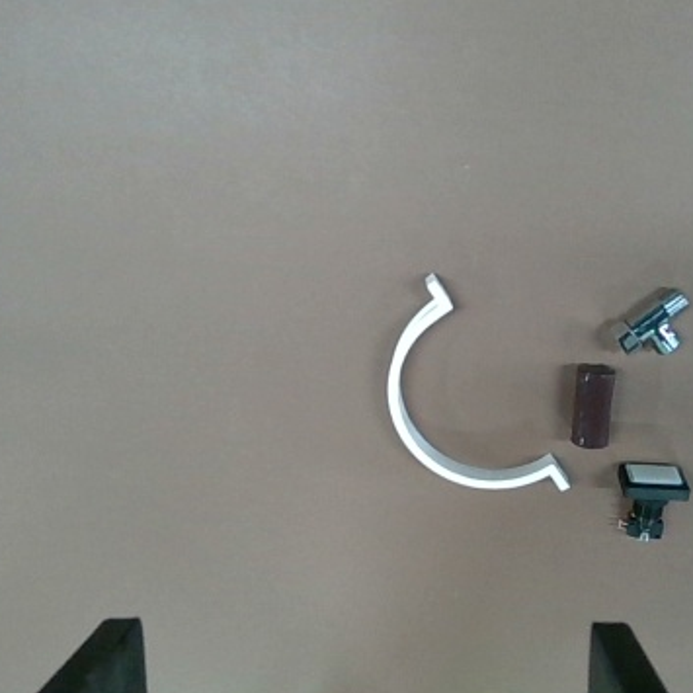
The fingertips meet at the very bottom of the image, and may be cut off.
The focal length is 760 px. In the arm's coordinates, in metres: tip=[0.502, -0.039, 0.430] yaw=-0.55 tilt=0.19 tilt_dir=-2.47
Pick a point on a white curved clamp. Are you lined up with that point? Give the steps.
White curved clamp: at (471, 477)
Where the gripper would land: (437, 312)
Error right in the image ≈ 0.026 m
Error up in the image ≈ -0.134 m
Image right, in the arm's axes = (cos(yaw), sin(yaw)) = (cos(-0.55), sin(-0.55)) = (0.853, -0.523)
Image up, in the arm's axes = (-sin(yaw), cos(yaw)) = (0.523, 0.853)
Move = error right * image right + error up * image up = 0.026 * (0.853, -0.523) + (-0.134) * (0.523, 0.853) = (-0.048, -0.128) m
Goal = tip + move = (0.502, -0.039) + (-0.048, -0.128) = (0.454, -0.167) m
Length of the move = sqrt((-0.048)^2 + (-0.128)^2) = 0.137 m
Lined up (within 0.02 m)? 0.137 >= 0.02, so no
